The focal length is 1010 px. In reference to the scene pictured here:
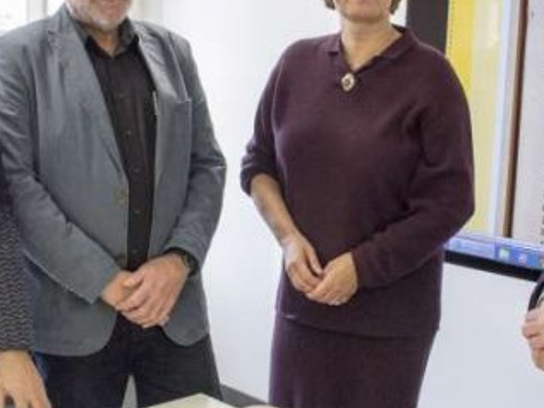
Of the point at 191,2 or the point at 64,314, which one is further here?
the point at 191,2

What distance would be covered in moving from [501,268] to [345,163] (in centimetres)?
91

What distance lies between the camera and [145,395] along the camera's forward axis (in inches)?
87.7

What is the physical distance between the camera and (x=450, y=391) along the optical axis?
10.6 feet

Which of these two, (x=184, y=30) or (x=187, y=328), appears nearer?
(x=187, y=328)

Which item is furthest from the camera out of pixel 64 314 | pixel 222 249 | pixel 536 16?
pixel 222 249

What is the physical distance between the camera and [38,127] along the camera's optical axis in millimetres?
2131

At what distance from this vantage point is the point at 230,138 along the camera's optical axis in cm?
406

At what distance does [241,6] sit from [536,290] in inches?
92.5

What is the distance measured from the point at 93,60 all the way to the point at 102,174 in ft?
0.84

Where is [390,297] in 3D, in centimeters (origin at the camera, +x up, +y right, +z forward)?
(-20, 26, 219)

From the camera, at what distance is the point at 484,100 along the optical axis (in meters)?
2.93

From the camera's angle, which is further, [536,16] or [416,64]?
[536,16]

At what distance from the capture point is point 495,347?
10.1ft

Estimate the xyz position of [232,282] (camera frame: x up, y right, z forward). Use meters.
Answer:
(-0.32, -0.16, 4.11)

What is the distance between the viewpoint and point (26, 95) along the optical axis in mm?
2136

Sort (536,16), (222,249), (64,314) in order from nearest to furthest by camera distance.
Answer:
1. (64,314)
2. (536,16)
3. (222,249)

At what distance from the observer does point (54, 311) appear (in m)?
2.09

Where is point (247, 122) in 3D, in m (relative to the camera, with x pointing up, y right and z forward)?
(0.32, -0.09, 3.97)

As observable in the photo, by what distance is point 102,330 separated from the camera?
210cm

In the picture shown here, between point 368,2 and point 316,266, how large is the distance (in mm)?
585

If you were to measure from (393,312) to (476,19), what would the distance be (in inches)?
43.7

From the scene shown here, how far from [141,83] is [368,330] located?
734mm
